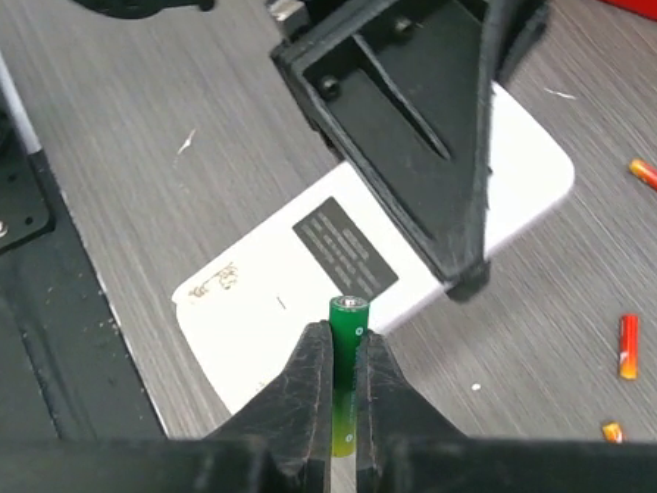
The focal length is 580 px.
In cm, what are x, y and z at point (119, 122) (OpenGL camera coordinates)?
(-16.2, 9.6, -45.9)

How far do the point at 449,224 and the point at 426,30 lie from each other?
0.212ft

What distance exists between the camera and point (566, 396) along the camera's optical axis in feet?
1.185

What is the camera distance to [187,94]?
46.5 cm

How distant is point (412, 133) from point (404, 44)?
3.0 cm

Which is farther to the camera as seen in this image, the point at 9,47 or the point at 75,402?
the point at 9,47

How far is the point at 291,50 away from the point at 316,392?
117 mm

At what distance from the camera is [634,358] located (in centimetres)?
35.7

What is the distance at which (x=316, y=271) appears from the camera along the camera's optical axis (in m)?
0.182

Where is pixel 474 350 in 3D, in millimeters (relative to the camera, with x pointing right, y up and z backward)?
(97, -69, -376)

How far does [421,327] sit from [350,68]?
236 mm

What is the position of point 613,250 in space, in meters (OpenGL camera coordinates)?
(0.201, -0.003, -0.394)

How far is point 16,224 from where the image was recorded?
0.424 m

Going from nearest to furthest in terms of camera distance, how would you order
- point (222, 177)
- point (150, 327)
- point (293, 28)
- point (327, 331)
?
point (327, 331) < point (293, 28) < point (150, 327) < point (222, 177)

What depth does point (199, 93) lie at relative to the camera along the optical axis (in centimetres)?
46.5

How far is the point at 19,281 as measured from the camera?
41.4cm

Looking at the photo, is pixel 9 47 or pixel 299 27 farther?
pixel 9 47

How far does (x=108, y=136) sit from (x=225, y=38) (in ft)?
0.405

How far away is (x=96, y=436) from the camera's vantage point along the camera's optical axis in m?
0.373

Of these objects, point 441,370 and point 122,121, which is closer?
point 441,370

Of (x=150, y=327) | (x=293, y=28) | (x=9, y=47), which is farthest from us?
(x=9, y=47)

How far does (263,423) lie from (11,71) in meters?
0.501

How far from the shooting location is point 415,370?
1.229 feet
